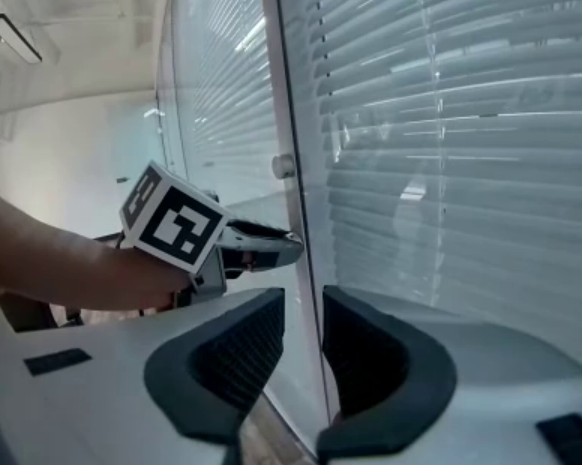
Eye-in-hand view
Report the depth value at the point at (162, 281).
It's roughly 20.7cm from the lens.
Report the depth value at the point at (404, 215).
It's roughly 20.9cm from the lens.
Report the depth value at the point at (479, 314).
It's roughly 17.0cm from the lens.
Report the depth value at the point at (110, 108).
It's roughly 314.3cm from the lens.
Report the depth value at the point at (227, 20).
It's roughly 34.4cm from the lens.
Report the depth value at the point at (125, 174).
It's roughly 359.4cm from the lens.
